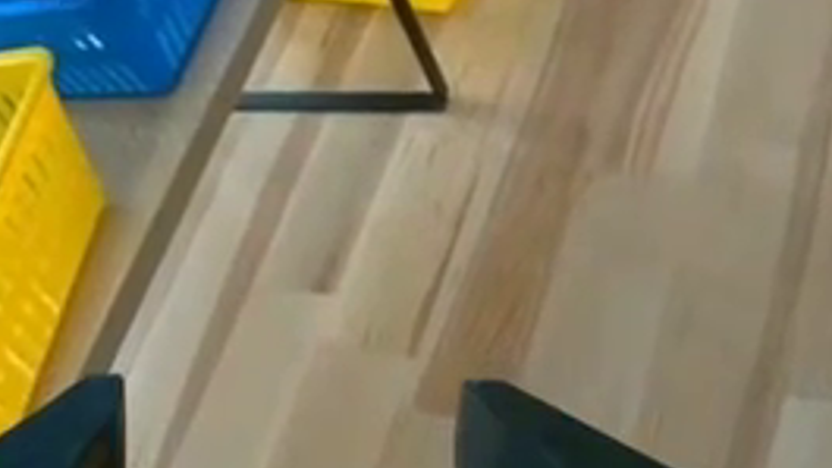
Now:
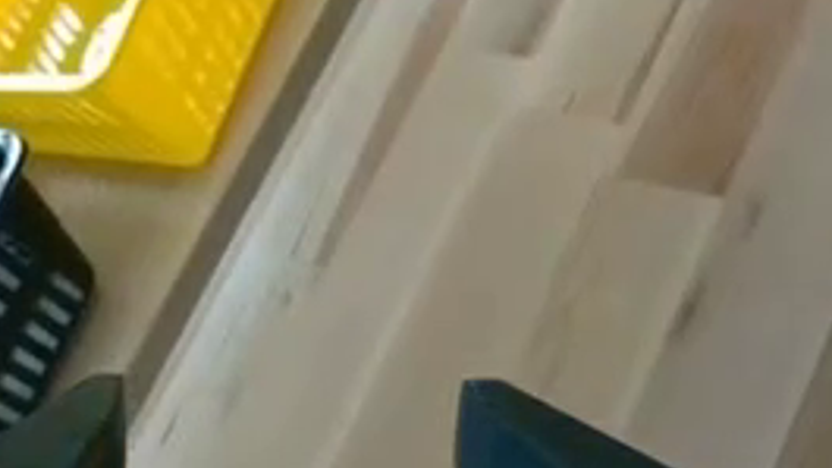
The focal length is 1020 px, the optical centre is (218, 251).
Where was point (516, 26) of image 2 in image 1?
[316, 264]
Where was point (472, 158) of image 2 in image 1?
[283, 394]
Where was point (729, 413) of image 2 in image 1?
out of view
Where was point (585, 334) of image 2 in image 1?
out of view
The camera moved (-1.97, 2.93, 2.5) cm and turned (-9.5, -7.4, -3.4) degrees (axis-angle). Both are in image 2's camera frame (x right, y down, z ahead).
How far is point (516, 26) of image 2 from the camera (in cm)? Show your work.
In image 1: (316, 264)
Lens distortion: small
Corrected for the turn = (316, 264) rotated by (9.5, 7.4, 3.4) degrees = (458, 102)
Parallax in y = 102 - 26 = 76 px
Pixels from centre = 102 - 251 = -149 px
Depth = (focal length * move down - pixels from centre * move ahead) / parallax = (1020 * 2.93 - (-149) * 2.5) / 76 = (2988.6 - (-372.5)) / 76 = 3361.1 / 76 = 44.2 cm
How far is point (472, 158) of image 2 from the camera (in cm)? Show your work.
In image 1: (283, 394)
Lens distortion: small
Corrected for the turn = (283, 394) rotated by (9.5, 7.4, 3.4) degrees = (412, 232)
Parallax in y = 232 - 158 = 74 px
Pixels from centre = 232 - 251 = -19 px
Depth = (focal length * move down - pixels from centre * move ahead) / parallax = (1020 * 2.93 - (-19) * 2.5) / 74 = (2988.6 - (-47.5)) / 74 = 3036.1 / 74 = 41.0 cm
